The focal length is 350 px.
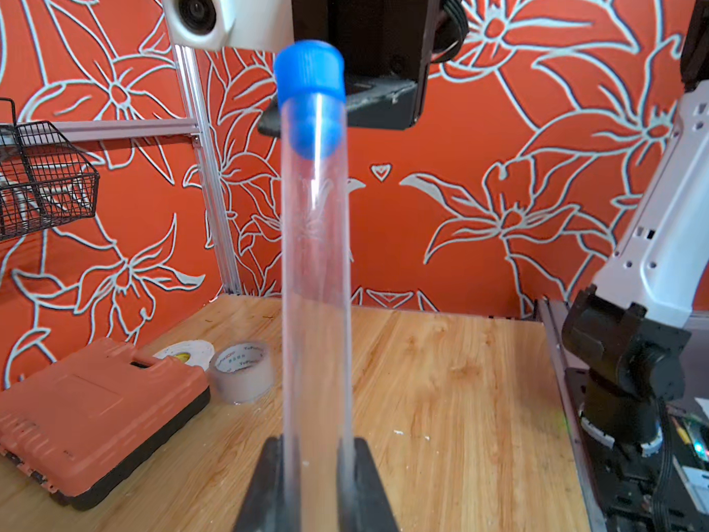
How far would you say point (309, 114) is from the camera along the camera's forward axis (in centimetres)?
7.7

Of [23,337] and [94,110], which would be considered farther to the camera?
[94,110]

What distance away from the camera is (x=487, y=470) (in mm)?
379

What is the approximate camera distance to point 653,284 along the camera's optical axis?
33.8 cm

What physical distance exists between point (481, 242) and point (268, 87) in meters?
0.540

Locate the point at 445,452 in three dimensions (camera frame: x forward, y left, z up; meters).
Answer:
(0.401, -0.100, -0.196)

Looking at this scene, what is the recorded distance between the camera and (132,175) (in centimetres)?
67.0

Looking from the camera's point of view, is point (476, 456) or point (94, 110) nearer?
point (476, 456)

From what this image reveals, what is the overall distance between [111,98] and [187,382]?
524mm

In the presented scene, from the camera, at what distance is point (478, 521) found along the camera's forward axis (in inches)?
13.05

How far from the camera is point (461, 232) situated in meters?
0.711

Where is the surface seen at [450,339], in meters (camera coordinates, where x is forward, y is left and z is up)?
(0.606, -0.160, -0.116)

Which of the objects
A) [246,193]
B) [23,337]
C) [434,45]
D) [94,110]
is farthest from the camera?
[246,193]

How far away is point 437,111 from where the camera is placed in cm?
64.6

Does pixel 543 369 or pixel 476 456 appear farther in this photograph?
pixel 543 369

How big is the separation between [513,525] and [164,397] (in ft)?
1.338

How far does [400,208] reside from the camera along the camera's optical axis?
734 millimetres

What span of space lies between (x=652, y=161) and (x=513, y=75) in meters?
0.246

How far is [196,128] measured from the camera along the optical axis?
794 millimetres

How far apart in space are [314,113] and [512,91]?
2.088 ft

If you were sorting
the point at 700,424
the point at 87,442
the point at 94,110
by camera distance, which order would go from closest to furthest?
the point at 87,442
the point at 700,424
the point at 94,110

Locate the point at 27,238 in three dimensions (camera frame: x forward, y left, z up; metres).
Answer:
(0.505, 0.520, 0.041)

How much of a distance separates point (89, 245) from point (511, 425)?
28.55 inches
